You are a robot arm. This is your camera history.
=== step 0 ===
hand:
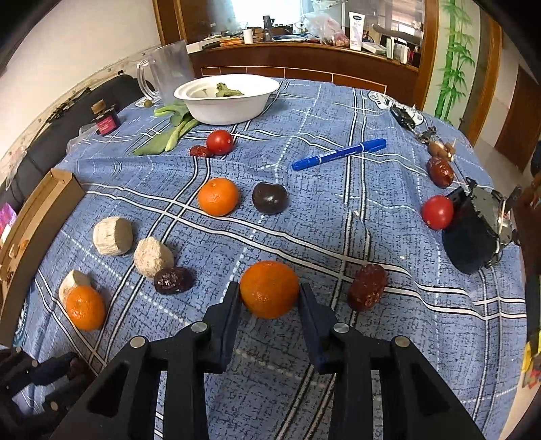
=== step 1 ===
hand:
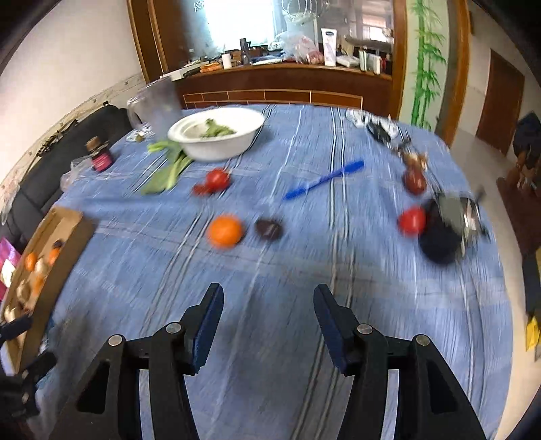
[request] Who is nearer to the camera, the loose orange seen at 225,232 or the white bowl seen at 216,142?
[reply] I'd say the loose orange.
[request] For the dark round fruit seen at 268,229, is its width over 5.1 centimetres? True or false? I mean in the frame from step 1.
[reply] False.
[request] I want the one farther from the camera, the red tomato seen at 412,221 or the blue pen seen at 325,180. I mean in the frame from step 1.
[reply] It's the blue pen.
